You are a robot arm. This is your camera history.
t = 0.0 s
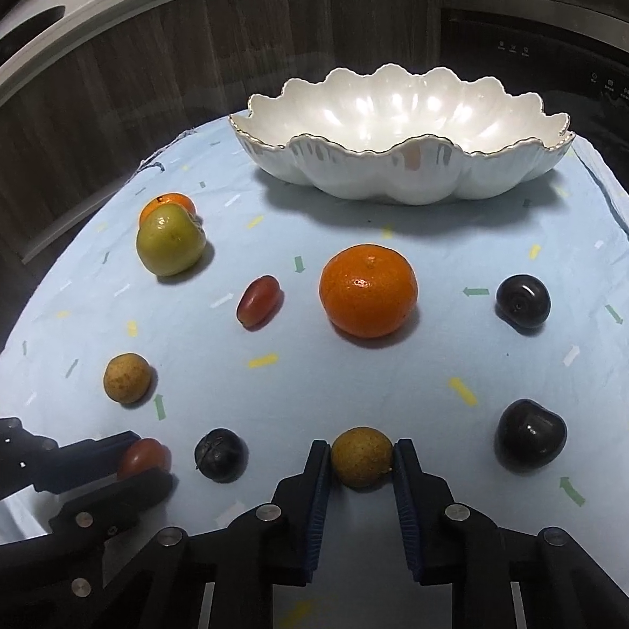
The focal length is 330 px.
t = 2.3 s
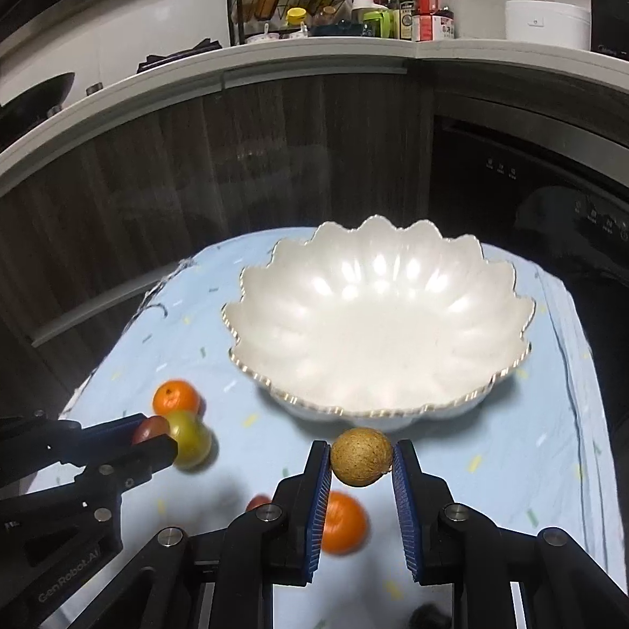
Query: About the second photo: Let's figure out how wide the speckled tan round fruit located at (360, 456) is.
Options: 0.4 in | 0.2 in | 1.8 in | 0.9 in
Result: 0.9 in
